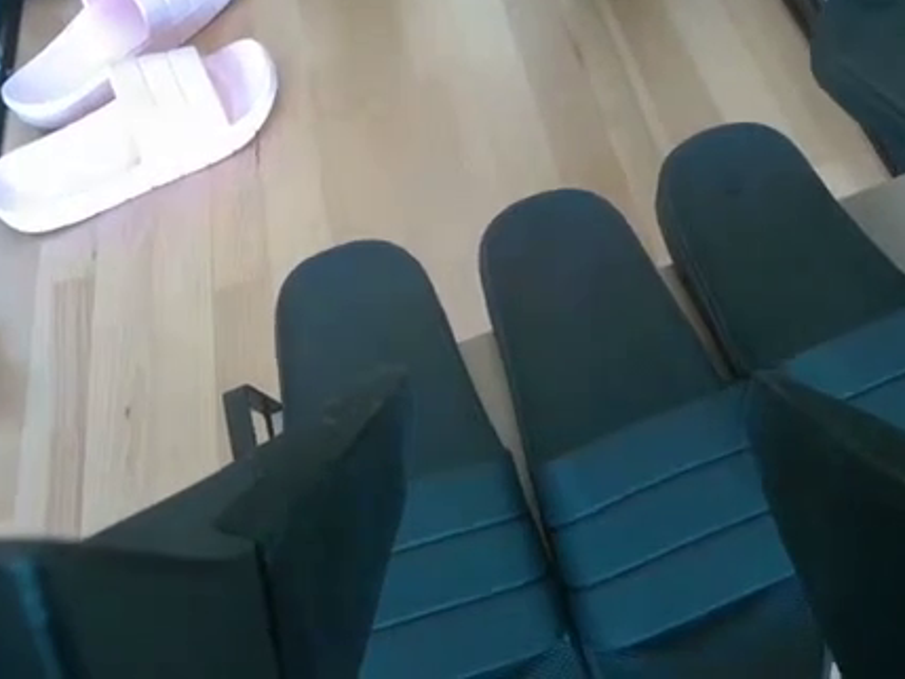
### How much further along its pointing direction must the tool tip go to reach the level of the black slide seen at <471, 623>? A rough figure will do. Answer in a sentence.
Along where the gripper points, the separation between its tips and the black slide seen at <471, 623> is 6 centimetres.

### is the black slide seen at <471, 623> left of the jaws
Yes.

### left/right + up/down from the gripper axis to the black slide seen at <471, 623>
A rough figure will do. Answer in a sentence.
The alignment correction needed for the black slide seen at <471, 623> in the gripper frame is 3 centimetres to the left and 11 centimetres down.

